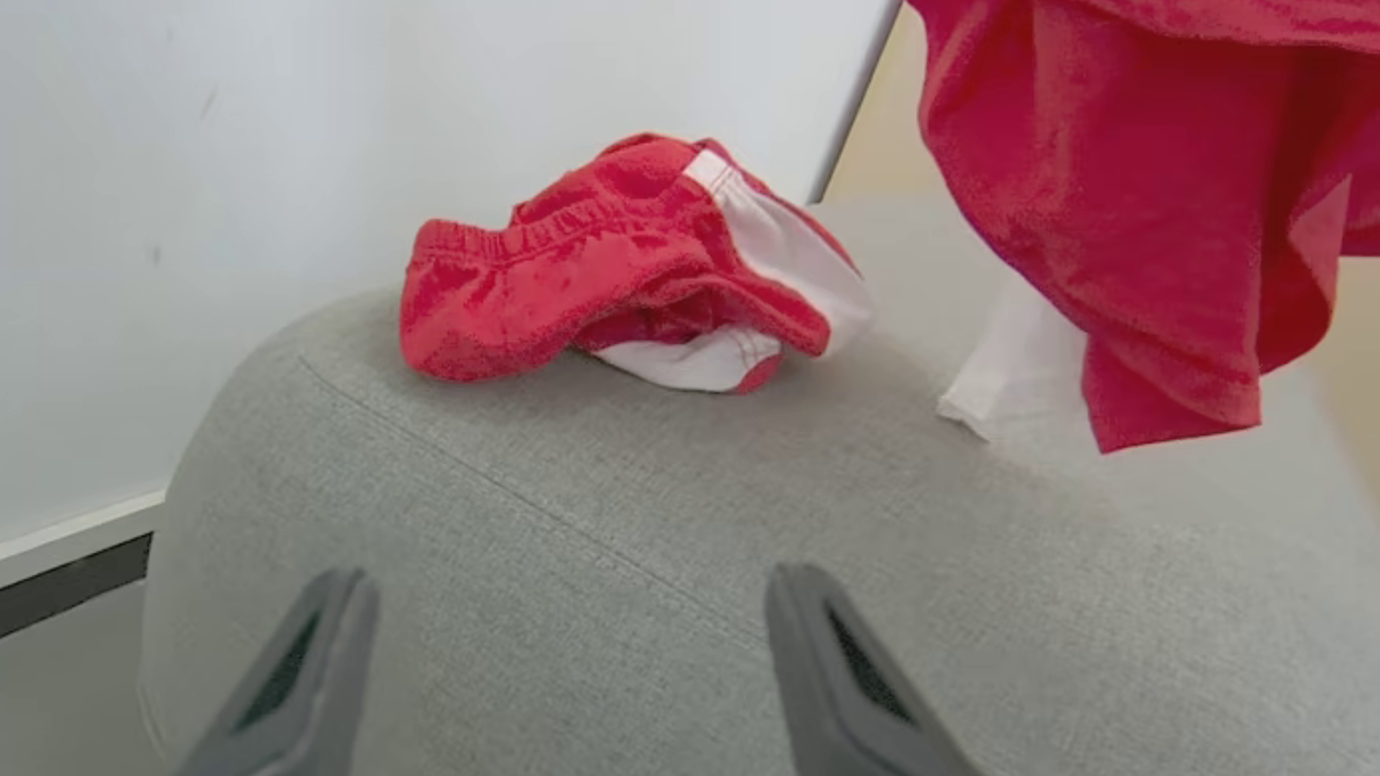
Operator: From the image, estimate how long the red garment at pixel column 657, row 263 really is. (in metres) No need to be exact.
Robot: 0.19
Operator: What's the depth to the red garment at pixel column 657, row 263 (metres)? No need to be exact.
Robot: 0.35
